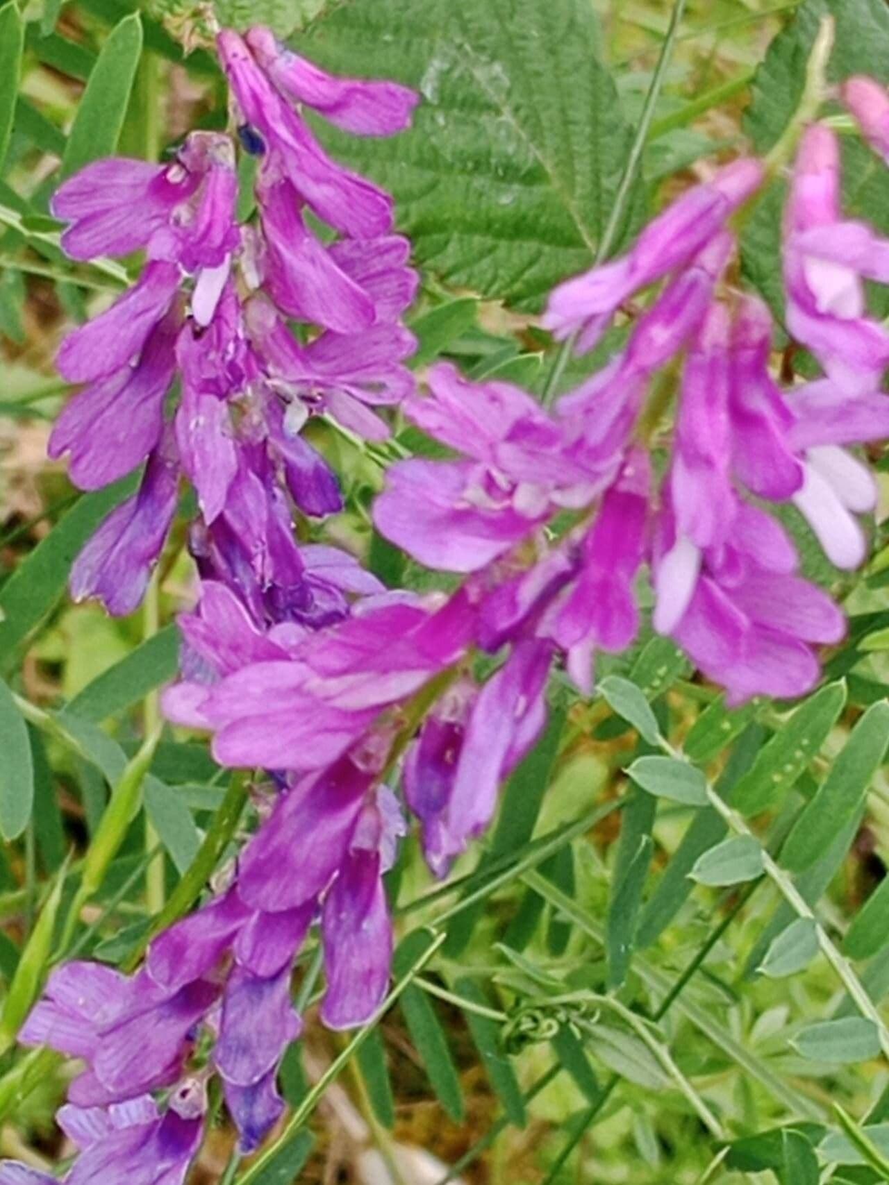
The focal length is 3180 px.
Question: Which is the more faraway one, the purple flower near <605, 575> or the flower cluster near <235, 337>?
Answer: The flower cluster.

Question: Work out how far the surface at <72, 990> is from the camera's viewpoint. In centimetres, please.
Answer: 20.8 centimetres.

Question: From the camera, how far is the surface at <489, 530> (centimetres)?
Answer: 17.3 centimetres.

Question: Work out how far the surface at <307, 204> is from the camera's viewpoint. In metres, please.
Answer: 0.204 metres.

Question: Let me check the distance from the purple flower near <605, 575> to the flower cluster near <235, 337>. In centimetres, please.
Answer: 4.2 centimetres.

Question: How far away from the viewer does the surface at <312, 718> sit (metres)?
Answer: 0.177 metres.

